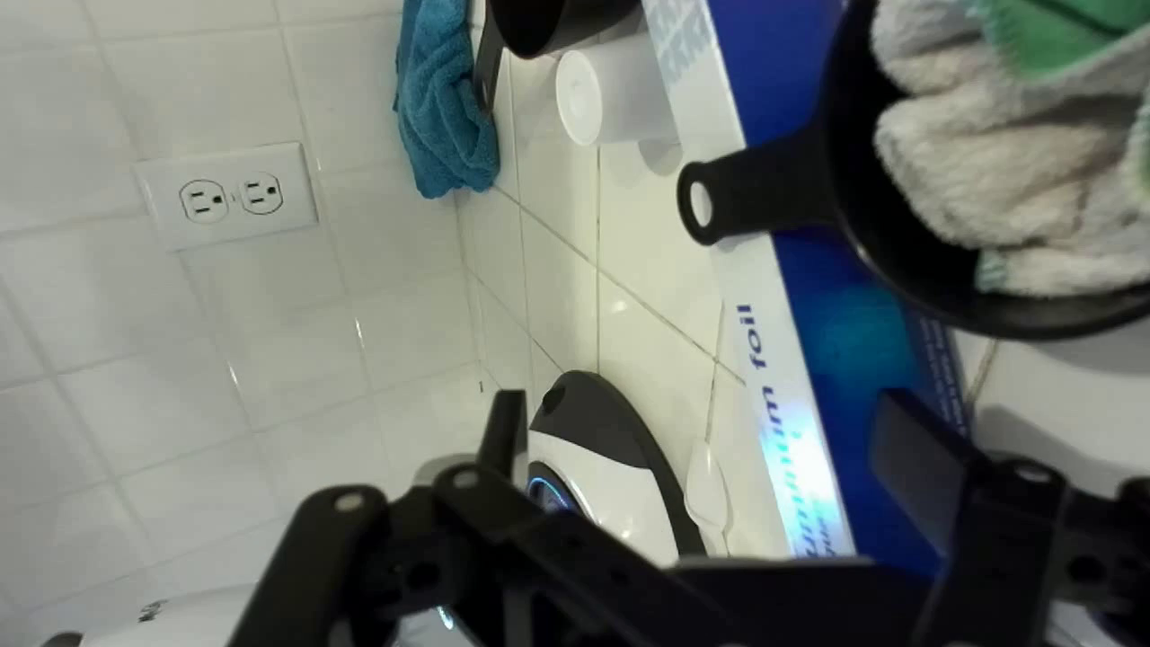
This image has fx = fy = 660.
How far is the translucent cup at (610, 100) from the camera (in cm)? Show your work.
True span: about 3.9 cm
Edges: (596, 45), (622, 142)
Apparent span = sqrt((622 - 596)^2 + (142 - 45)^2) = 100 px
Distance = focal length * true span / apparent span = 660 * 3.9 / 100 = 25.7 cm
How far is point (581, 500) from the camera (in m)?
0.418
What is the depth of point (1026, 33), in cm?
11.2
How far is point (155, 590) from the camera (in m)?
0.665
